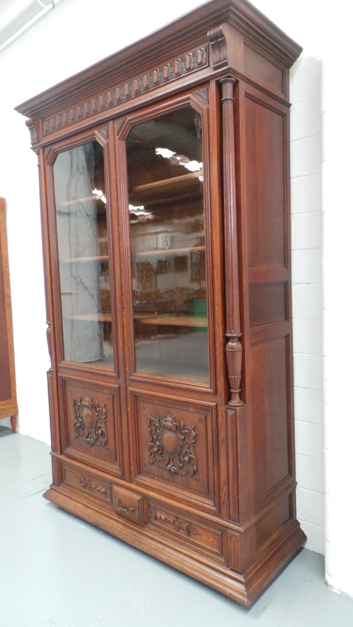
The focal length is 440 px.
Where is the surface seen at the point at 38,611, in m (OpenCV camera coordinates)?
(-0.53, 1.16, 1.69)

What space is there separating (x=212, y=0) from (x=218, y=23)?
0.07 metres

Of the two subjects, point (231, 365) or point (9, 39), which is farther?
point (9, 39)

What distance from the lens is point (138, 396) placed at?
2.02 metres

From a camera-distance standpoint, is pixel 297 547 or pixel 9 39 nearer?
pixel 297 547

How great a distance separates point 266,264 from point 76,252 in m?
1.09

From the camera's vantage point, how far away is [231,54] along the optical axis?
1536 mm

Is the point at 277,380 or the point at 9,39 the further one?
the point at 9,39

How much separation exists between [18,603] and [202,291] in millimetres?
1452

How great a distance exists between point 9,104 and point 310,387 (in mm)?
3169

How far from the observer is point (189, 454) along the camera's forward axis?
6.00ft

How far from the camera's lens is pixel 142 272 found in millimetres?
2012

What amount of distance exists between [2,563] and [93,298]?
51.7 inches

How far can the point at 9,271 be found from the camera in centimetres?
364

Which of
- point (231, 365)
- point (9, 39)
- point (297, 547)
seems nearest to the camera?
point (231, 365)

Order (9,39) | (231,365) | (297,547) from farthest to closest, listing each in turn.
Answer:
(9,39), (297,547), (231,365)

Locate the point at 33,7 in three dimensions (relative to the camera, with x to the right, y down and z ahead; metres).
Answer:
(-0.96, -2.06, 2.93)

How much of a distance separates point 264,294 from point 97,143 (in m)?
1.08

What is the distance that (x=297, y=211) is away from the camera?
1950 millimetres

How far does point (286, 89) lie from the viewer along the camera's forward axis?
1.89m

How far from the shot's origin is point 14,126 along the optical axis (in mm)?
3424

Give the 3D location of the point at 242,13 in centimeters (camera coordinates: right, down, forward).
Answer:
(23, -103, 150)

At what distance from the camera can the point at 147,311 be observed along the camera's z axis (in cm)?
203
